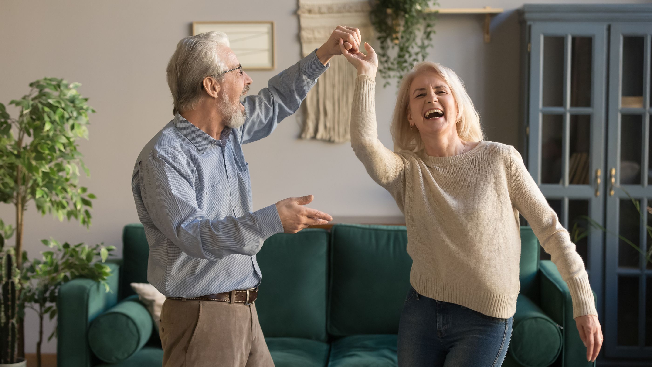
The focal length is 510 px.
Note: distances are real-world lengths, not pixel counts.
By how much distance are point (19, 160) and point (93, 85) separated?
102 cm

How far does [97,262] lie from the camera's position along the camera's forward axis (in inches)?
96.8

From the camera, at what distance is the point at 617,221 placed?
2812 millimetres

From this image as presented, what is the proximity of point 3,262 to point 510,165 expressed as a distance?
2.21 m

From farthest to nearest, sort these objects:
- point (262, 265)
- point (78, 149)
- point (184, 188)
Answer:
point (78, 149), point (262, 265), point (184, 188)

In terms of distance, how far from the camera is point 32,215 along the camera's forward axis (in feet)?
10.3

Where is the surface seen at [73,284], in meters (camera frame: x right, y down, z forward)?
(-1.12, 0.45, 2.27)

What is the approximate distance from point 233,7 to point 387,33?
93 cm

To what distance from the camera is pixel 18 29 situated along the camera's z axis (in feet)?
10.1

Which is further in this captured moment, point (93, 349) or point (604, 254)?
point (604, 254)

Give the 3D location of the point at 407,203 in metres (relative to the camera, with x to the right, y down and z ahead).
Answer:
(0.22, 0.05, 1.39)

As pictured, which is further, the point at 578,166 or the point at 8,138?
the point at 578,166

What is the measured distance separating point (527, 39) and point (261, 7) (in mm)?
1526

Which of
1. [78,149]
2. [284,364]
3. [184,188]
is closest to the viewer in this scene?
[184,188]

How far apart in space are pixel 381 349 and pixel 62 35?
2587 millimetres

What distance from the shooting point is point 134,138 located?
3111mm

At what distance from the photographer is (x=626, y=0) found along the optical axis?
9.77ft

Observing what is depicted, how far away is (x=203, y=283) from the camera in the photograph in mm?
1312

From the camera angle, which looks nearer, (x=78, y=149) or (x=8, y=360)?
(x=8, y=360)

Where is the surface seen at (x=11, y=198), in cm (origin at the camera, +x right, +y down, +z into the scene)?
(-146, 7, 236)

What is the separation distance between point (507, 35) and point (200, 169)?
7.71ft

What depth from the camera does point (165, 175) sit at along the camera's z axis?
1221 mm

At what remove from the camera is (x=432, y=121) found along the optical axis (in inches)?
53.9
